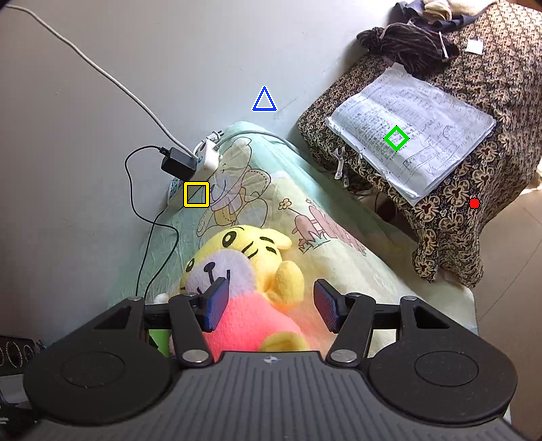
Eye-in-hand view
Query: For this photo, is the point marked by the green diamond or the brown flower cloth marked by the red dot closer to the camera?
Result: brown flower cloth marked by the red dot
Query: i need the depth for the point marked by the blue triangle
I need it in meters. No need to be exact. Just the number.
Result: 0.56
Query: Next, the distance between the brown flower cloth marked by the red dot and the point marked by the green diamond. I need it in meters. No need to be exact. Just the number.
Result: 0.17
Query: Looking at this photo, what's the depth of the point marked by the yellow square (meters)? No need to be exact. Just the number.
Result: 0.52
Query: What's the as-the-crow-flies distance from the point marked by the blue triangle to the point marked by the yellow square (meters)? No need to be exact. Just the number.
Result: 0.28
